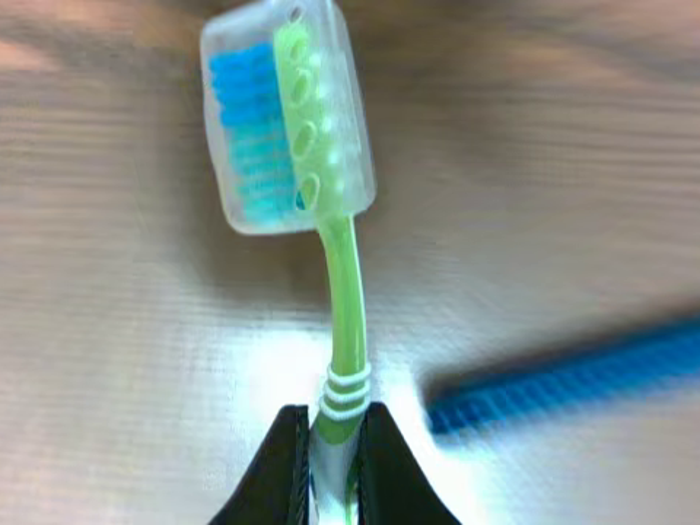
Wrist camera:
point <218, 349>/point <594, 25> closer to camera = point <594, 25>
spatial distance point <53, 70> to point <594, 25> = 13.8 cm
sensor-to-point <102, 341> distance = 13.9 cm
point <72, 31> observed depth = 11.6 cm
